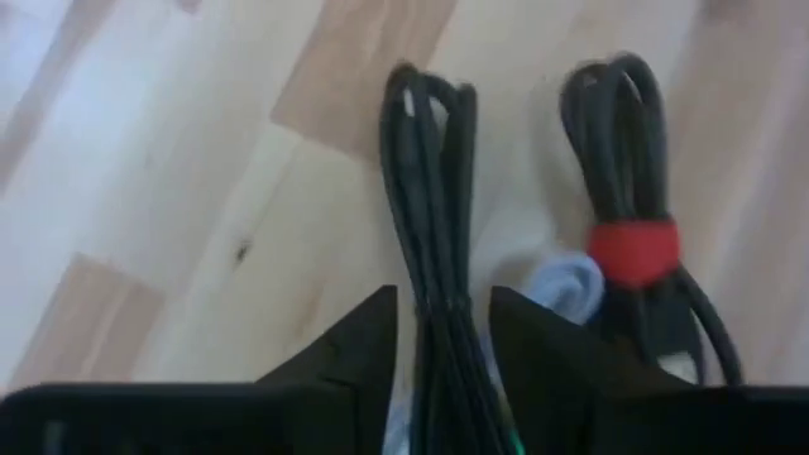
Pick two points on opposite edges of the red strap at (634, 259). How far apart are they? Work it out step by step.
Actual size ~ 2.2 cm
Edges: (633, 221), (635, 288)
Apparent size = sqrt((635 - 633)**2 + (288 - 221)**2) = 67 px
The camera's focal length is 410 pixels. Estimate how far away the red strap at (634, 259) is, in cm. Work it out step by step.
Depth = focal length * actual size / apparent size = 410 * 2.2 / 67 = 13.5 cm
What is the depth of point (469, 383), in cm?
11.9
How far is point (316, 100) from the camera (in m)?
0.155
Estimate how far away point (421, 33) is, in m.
0.157
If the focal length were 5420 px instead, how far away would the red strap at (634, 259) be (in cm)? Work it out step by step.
Depth = focal length * actual size / apparent size = 5420 * 2.2 / 67 = 178.0 cm
